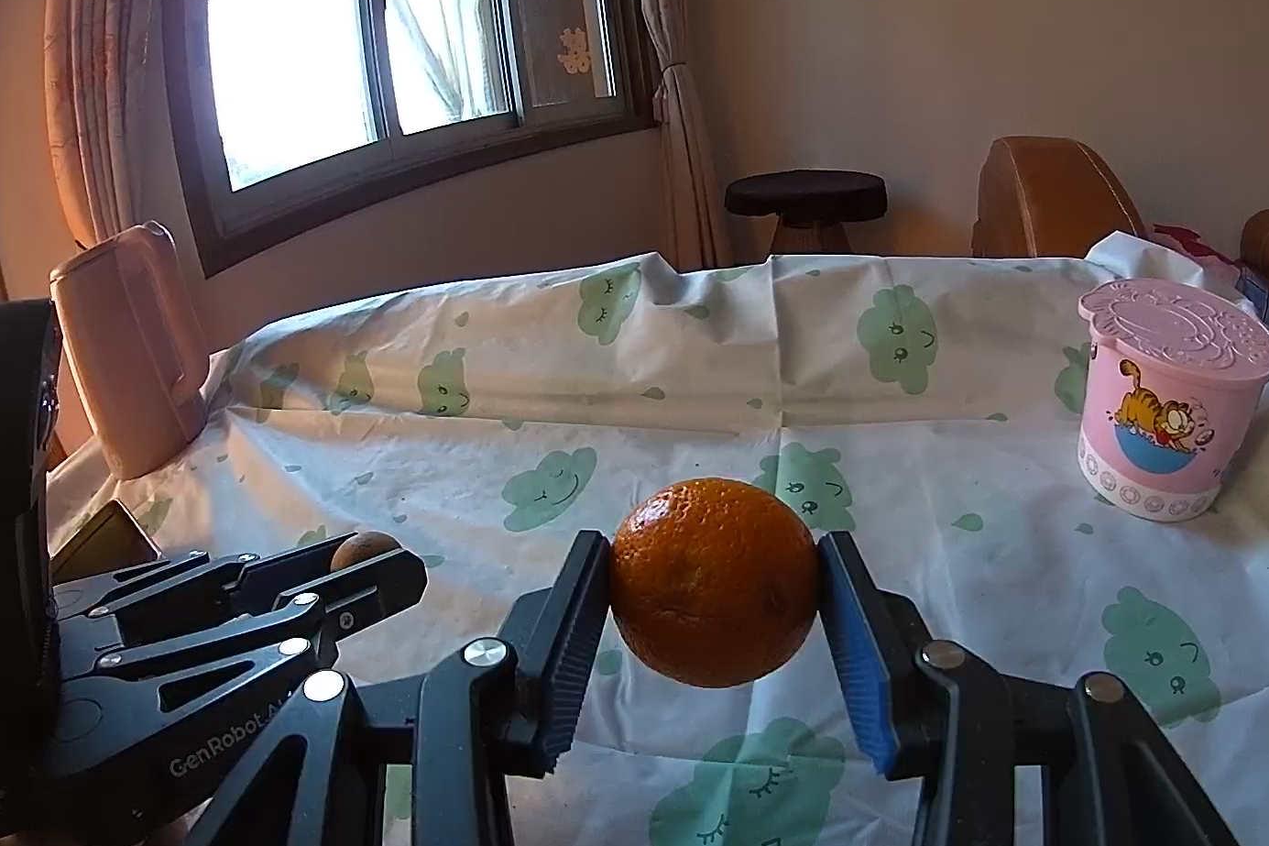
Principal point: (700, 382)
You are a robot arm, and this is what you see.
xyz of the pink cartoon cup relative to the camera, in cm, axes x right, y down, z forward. [18.4, -1.3, 16.0]
